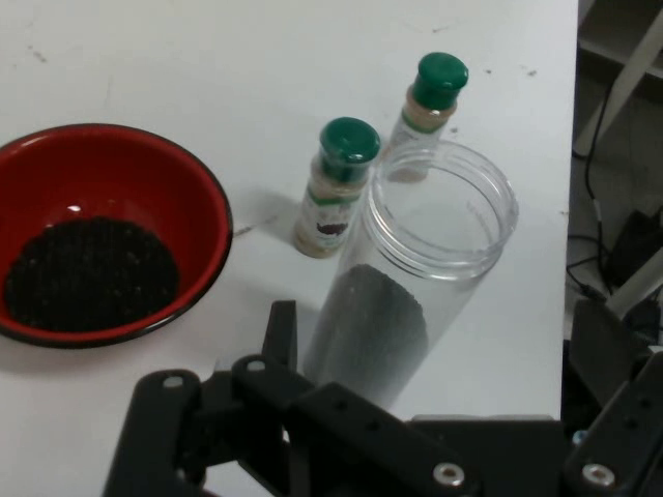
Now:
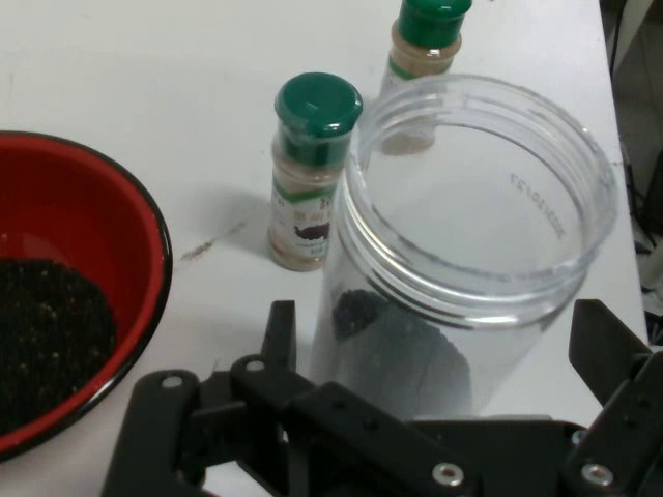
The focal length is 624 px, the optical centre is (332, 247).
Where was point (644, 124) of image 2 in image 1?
[619, 189]
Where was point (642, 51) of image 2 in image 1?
[628, 123]
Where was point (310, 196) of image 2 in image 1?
[332, 202]
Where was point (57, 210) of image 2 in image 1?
[147, 187]
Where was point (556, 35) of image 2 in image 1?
[535, 108]
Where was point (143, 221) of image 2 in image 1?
[215, 202]
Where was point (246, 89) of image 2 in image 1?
[288, 116]
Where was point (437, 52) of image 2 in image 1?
[438, 112]
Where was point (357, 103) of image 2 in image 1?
[377, 142]
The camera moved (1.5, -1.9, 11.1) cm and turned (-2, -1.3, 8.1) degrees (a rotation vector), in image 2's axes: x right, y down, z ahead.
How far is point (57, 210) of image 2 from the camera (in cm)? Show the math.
In image 1: (147, 187)
Lens distortion: small
Without the rotation = (147, 187) rotated by (2, 1.3, -8.1) degrees = (154, 191)
Disparity in x = 154 - 57 = 97 px
Pixels from centre = 154 - 332 = -178 px
Depth = (focal length × move right - pixels from centre × move ahead) / disparity = (624 × 1.5 - (-178) × 11.1) / 97 = (936 - (-1975.8)) / 97 = 2911.8 / 97 = 30.0 cm
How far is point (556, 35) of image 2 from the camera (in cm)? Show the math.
In image 1: (535, 108)
Lens distortion: small
Without the rotation = (535, 108) rotated by (2, 1.3, -8.1) degrees = (529, 55)
Disparity in x = 529 - 556 = -27 px
Pixels from centre = 529 - 332 = 197 px
Depth = (focal length × move right - pixels from centre × move ahead) / disparity = (624 × 1.5 - 197 × 11.1) / (-27) = (936 - 2186.7) / (-27) = -1250.7 / (-27) = 46.3 cm
